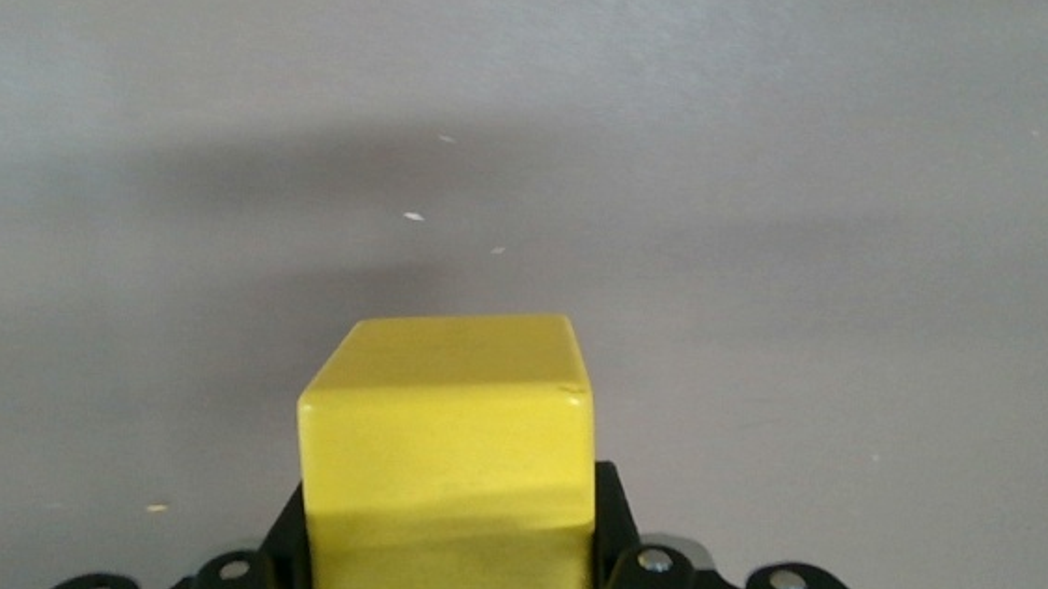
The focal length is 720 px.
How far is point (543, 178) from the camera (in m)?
0.286
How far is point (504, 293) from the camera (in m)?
0.295
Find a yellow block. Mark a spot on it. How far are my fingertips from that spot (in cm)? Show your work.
Where the fingertips would meet: at (462, 496), depth: about 16.4 cm
Yellow block: at (444, 427), depth: about 12.0 cm
Ahead = object depth - fingertip depth = 12.0 - 16.4 = -4.4 cm
Right of the fingertips: about 0.0 cm
Down from the fingertips: about -2.7 cm
Total distance = sqrt(ahead^2 + right^2 + down^2) = sqrt((-4.4)^2 + 0.0^2 + (-2.7)^2) = 5.2 cm
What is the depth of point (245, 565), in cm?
11.5
